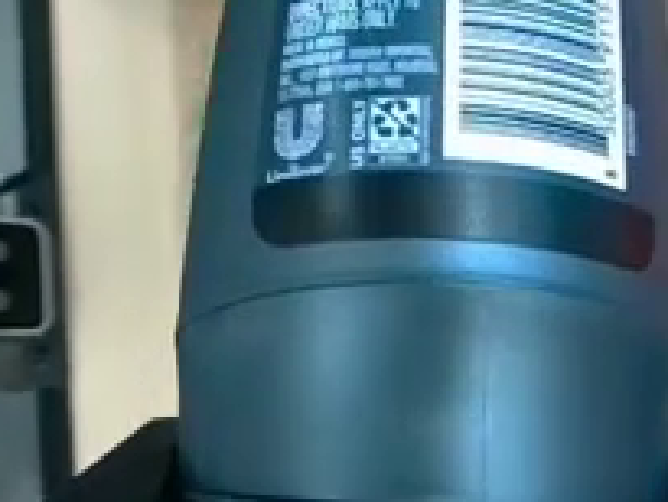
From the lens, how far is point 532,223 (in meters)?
0.07

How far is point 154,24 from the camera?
0.38 m

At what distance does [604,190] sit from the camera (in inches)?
3.07

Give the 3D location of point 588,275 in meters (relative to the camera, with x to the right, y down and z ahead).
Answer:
(0.018, 0.002, 0.076)

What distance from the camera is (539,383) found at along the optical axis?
73 mm

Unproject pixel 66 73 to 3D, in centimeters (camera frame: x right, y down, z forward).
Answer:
(-10.2, -6.7, 40.6)

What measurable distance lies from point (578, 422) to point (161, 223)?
31.0cm

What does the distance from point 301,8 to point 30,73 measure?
356 millimetres

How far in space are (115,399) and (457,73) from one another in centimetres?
32.4

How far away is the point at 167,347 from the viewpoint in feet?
1.21

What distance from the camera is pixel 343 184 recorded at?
0.08 m

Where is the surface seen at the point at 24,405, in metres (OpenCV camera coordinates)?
(-0.118, 0.059, 0.401)

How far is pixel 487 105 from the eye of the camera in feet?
0.25

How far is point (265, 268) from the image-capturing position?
0.255ft

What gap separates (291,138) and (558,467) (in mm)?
31

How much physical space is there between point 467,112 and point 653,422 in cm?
2.7

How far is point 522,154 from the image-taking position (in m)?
0.08

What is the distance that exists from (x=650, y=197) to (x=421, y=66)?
0.066 ft
